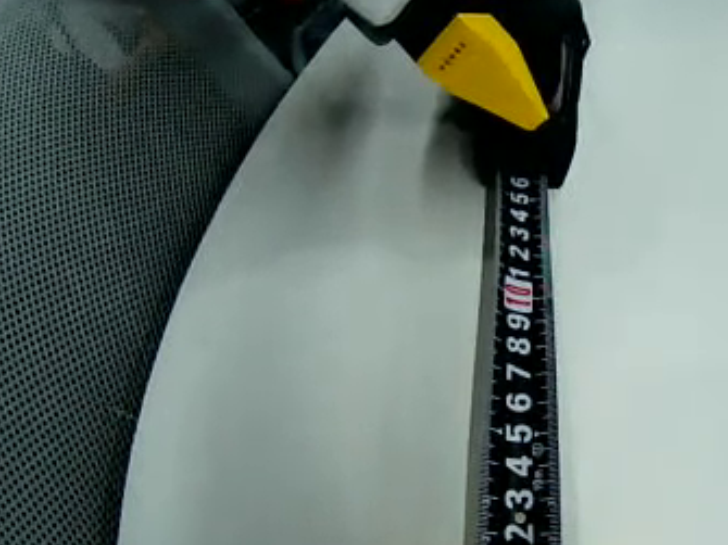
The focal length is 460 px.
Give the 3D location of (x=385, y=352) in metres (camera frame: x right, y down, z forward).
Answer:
(0.008, 0.029, 0.164)

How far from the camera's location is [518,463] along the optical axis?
0.374ft

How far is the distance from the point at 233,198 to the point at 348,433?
6.03 inches

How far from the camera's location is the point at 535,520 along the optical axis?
0.103m

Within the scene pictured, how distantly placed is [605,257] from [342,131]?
0.162m

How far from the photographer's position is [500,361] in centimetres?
13.3

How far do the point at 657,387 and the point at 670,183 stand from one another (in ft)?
0.352

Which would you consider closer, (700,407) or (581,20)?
(700,407)

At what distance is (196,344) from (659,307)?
7.47 inches

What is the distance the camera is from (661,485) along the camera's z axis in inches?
4.23

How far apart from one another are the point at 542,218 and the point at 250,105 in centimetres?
23.1

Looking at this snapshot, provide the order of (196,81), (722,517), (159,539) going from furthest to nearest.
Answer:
(196,81)
(159,539)
(722,517)

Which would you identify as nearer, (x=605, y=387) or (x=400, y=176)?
(x=605, y=387)

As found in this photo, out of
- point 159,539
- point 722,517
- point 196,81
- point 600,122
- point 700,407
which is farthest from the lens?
point 196,81

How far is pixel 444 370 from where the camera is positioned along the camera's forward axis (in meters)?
0.153

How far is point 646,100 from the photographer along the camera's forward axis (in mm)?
222

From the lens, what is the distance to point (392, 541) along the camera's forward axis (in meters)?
0.124

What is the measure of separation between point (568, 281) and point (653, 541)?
0.099 m

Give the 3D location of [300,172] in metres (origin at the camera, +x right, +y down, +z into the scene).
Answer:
(-0.036, -0.053, 0.244)

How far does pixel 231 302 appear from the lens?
201 millimetres

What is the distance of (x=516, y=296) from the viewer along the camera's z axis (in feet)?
0.484

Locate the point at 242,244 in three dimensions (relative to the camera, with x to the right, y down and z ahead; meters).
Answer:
(-0.060, -0.015, 0.223)

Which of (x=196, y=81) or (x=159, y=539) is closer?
(x=159, y=539)
